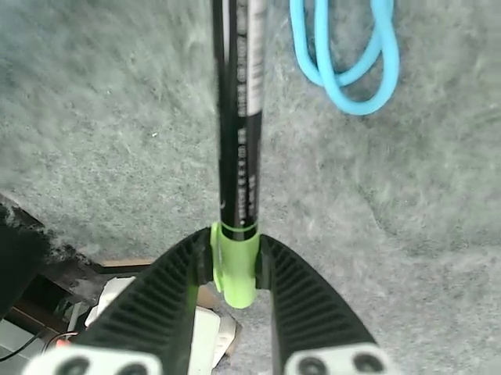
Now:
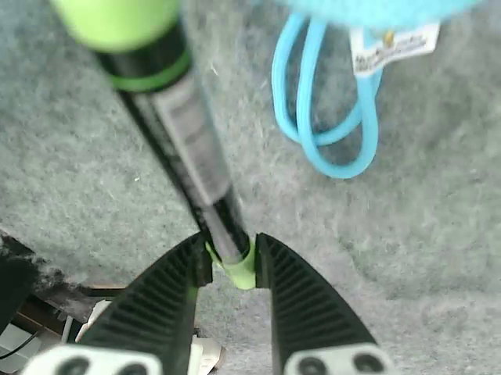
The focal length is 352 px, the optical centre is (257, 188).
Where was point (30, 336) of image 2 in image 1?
[32, 337]
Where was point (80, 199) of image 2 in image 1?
[95, 161]
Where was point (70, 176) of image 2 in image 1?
[86, 136]
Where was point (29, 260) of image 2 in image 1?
[41, 232]
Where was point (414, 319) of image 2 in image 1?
[434, 282]
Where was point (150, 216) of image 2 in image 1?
[166, 177]
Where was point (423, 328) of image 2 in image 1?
[444, 294]
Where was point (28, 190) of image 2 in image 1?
[43, 153]
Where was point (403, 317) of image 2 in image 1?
[423, 280]
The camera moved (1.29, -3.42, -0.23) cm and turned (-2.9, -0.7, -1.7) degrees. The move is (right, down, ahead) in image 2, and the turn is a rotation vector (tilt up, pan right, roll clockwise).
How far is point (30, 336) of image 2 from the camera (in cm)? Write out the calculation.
In image 1: (32, 337)
Lens distortion: small
Corrected for the turn = (32, 337) rotated by (2.9, 0.7, 1.7) degrees = (38, 309)
Shift in y = 309 - 336 = -27 px
Pixels from centre = 309 - 188 = 121 px
Depth = (focal length × move down - pixels from centre × move ahead) / shift = (352 × (-3.42) - 121 × (-0.23)) / (-27) = (-1203.84 - (-27.83)) / (-27) = -1176.01 / (-27) = 43.6 cm
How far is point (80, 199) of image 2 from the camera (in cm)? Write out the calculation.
In image 1: (95, 161)
Lens distortion: small
Corrected for the turn = (95, 161) rotated by (2.9, 0.7, 1.7) degrees = (100, 138)
Shift in y = 138 - 199 = -61 px
Pixels from centre = 138 - 188 = -50 px
Depth = (focal length × move down - pixels from centre × move ahead) / shift = (352 × (-3.42) - (-50) × (-0.23)) / (-61) = (-1203.84 - 11.5) / (-61) = -1215.34 / (-61) = 19.9 cm
